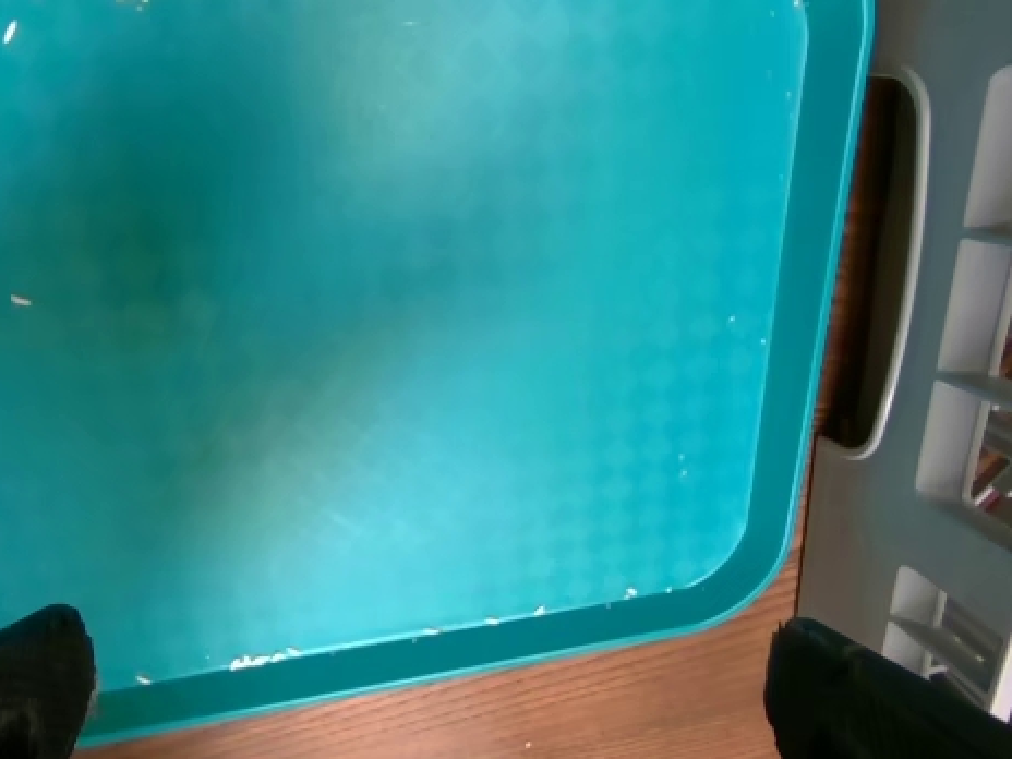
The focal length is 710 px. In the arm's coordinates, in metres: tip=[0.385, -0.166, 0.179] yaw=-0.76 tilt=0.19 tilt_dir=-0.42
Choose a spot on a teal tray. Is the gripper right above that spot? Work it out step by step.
Teal tray: pixel (343, 306)
Going straight down, the gripper lands at: (343, 299)
Offset right in the image ≈ 0.000 m
Offset up in the image ≈ -0.003 m
Image right, in the arm's axes = (cos(yaw), sin(yaw)) = (cos(-0.76), sin(-0.76)) = (0.725, -0.689)
Image up, in the arm's axes = (-sin(yaw), cos(yaw)) = (0.689, 0.725)
Move = offset right * image right + offset up * image up = 0.000 * (0.725, -0.689) + (-0.003) * (0.689, 0.725) = (-0.002, -0.002) m
Target = tip + move = (0.385, -0.166) + (-0.002, -0.002) = (0.383, -0.168) m
Length of the move = sqrt((-0.002)^2 + (-0.002)^2) = 0.003 m
Lined up (within 0.02 m)? 0.003 < 0.02, so yes
